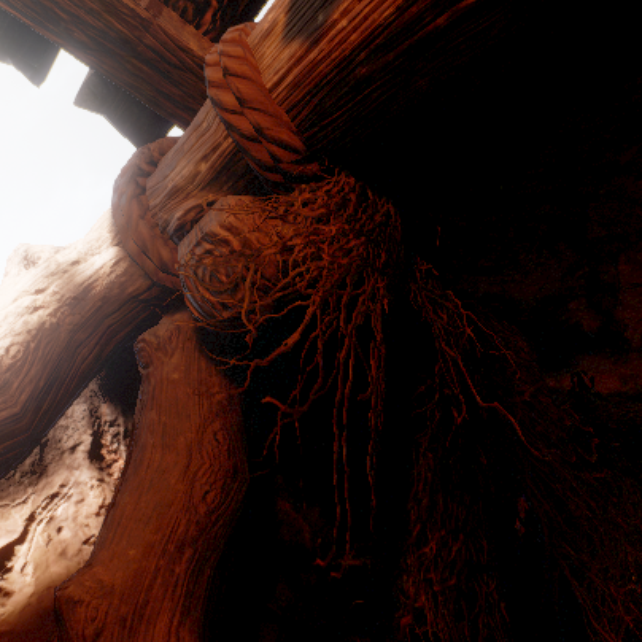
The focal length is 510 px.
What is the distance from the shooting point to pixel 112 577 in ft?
3.86

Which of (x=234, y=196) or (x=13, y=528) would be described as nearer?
(x=234, y=196)

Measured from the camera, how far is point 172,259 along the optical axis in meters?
1.45

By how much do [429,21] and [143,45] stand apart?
889 millimetres

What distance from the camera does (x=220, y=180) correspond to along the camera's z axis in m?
1.27

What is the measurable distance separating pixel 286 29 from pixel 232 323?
0.72 metres

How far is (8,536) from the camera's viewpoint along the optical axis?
148cm

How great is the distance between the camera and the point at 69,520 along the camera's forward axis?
1.59 meters

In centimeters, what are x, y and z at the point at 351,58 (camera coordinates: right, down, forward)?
(6, -53, 97)

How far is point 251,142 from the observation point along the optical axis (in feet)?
3.66

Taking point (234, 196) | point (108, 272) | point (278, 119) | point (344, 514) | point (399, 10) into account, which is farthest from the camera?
point (344, 514)

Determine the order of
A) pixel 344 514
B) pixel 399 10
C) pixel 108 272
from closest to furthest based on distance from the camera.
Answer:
pixel 399 10 → pixel 108 272 → pixel 344 514

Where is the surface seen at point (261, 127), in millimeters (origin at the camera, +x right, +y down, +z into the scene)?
(-136, -432, 1080)

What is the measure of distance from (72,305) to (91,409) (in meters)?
0.56

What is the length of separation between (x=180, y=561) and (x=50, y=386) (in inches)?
21.5

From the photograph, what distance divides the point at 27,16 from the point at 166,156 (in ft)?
1.84

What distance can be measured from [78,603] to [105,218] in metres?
1.11

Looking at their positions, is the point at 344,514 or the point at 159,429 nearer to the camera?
the point at 159,429

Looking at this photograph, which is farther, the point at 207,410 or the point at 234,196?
the point at 207,410

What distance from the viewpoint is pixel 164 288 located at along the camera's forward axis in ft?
4.96

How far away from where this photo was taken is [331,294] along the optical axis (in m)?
0.96

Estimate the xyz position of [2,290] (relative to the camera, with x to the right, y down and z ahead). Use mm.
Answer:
(-916, -87, 1345)

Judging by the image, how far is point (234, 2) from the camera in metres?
1.35
